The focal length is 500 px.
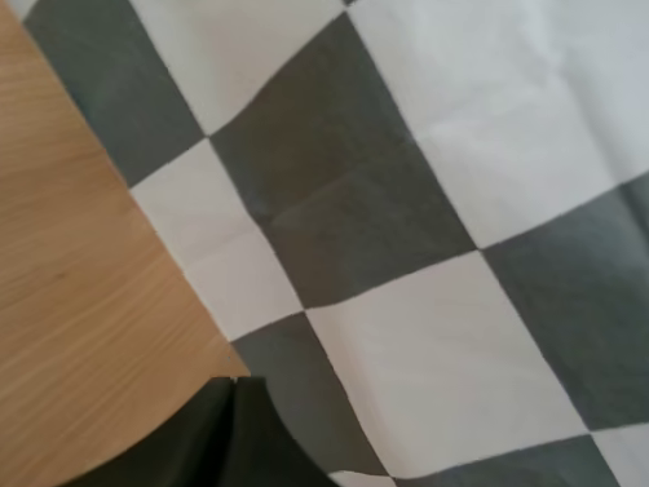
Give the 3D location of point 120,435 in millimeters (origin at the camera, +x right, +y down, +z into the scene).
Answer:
(-119, 113, 282)

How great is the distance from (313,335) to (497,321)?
0.448 feet

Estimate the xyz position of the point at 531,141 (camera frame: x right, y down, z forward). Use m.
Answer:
(0.113, -0.056, 0.281)

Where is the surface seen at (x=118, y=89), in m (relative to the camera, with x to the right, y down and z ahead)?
(-0.160, -0.120, 0.383)

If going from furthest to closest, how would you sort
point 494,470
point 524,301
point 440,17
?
point 494,470 > point 524,301 > point 440,17

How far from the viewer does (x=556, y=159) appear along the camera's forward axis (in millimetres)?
281

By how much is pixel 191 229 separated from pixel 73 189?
9.7 centimetres

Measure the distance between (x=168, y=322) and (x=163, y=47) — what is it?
7.90 inches

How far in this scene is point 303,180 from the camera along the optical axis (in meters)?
0.346

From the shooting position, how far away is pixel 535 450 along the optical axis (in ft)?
1.141

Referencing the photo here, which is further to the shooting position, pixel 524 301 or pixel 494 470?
pixel 494 470

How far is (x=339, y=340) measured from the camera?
37.8 cm

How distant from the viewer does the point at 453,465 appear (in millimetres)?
377

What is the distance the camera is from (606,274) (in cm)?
29.2

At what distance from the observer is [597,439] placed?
0.330 m

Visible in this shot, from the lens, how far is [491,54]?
0.897 ft

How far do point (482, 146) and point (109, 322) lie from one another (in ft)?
0.803

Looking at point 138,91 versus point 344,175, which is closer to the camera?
point 344,175

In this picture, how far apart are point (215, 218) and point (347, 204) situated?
0.385 ft

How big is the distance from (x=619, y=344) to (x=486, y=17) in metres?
0.203

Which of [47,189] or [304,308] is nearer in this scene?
[47,189]

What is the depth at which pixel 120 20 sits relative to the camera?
1.200 feet

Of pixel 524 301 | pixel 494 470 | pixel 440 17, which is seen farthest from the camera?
pixel 494 470
